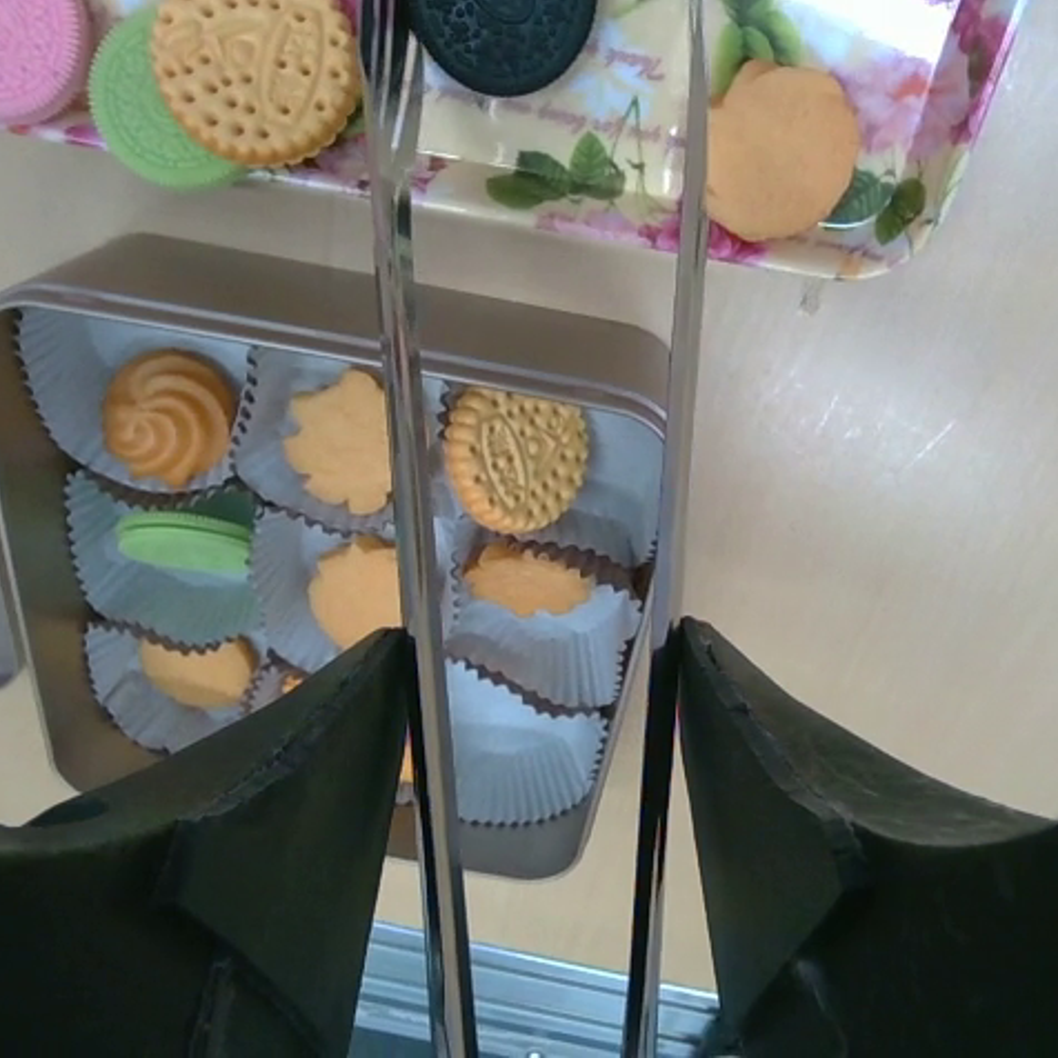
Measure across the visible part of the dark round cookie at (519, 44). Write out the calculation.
Physical span ≈ 3.9 cm
Edges: (423, 44), (583, 44)
Span in the image = 583 - 423 = 160 px
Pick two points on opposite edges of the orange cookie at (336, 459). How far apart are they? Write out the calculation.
Physical span ≈ 3.5 cm
Edges: (330, 385), (341, 502)
Span in the image = sqrt((341 - 330)^2 + (502 - 385)^2) = 118 px
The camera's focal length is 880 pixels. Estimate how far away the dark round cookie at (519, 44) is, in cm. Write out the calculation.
Depth = focal length * physical span / span in the image = 880 * 3.9 / 160 = 21.4 cm
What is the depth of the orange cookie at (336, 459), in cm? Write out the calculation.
Depth = focal length * physical span / span in the image = 880 * 3.5 / 118 = 26.1 cm
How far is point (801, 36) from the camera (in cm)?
21.5
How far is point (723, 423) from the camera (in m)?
0.27
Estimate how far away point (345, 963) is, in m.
0.10
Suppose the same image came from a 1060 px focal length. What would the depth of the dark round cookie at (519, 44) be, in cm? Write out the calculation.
Depth = focal length * physical span / span in the image = 1060 * 3.9 / 160 = 25.8 cm
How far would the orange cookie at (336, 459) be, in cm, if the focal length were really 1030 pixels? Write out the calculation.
Depth = focal length * physical span / span in the image = 1030 * 3.5 / 118 = 30.6 cm
